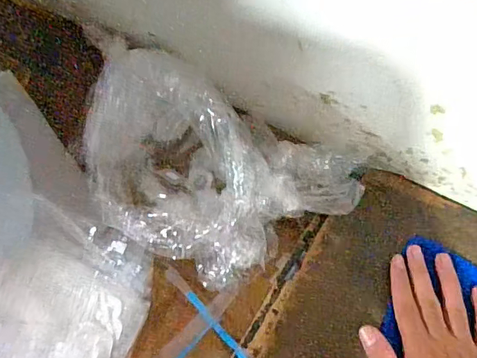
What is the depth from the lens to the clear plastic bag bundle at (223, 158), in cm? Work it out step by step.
Edge pixels: (104, 65), (353, 209)
Real size parallel to the image plane ~ 27.7 cm
Apparent size = sqrt((353 - 104)**2 + (209 - 65)**2) = 288 px
Focal length ~ 450 px
Depth = focal length * real size / apparent size = 450 * 27.7 / 288 = 43.3 cm
